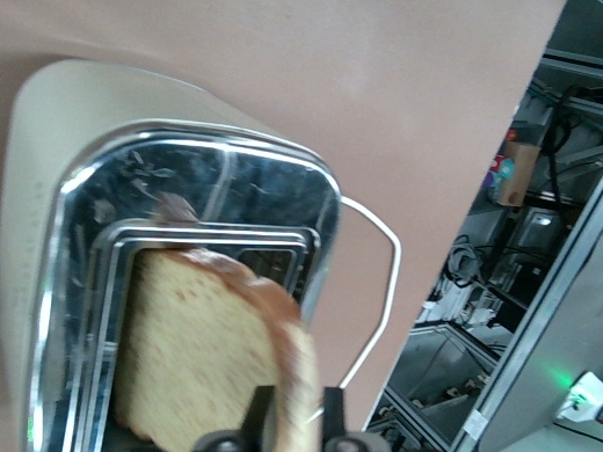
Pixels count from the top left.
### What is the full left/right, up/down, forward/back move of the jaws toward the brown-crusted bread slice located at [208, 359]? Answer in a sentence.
The hand-frame displacement from the fingertips to the brown-crusted bread slice located at [208, 359] is 0.04 m left, 0.01 m up and 0.03 m forward.

